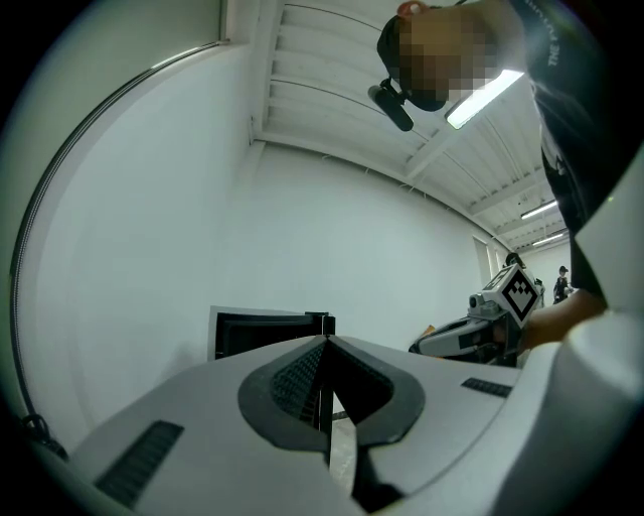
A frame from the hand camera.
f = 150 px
- What's the range from the camera to pixel (348, 271)?
- 1.43 meters.
- Can you see whether pixel (257, 247) or pixel (448, 208) is farther from the camera?
- Pixel (448, 208).
- What's the depth of pixel (239, 148) in this frame?
- 1.36 meters.
- For this image, determine the depth of pixel (231, 140).
- 1.13 meters.
- What distance separates pixel (448, 208) from pixel (348, 271)?
- 2.36 meters.
